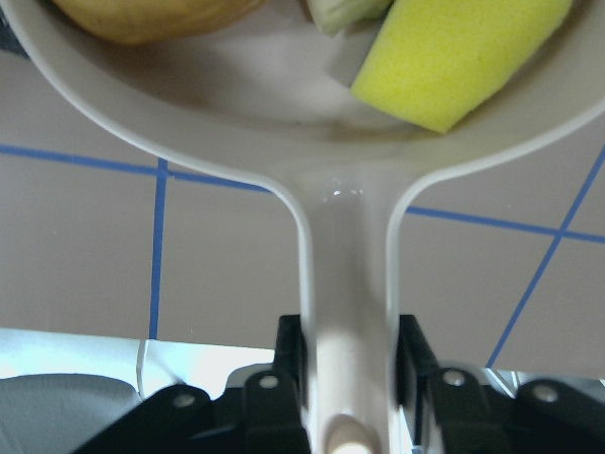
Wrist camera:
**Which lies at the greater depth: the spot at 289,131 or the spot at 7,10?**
spot at 289,131

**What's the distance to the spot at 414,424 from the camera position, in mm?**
126

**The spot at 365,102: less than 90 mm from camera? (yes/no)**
no

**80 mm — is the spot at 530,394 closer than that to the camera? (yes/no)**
no

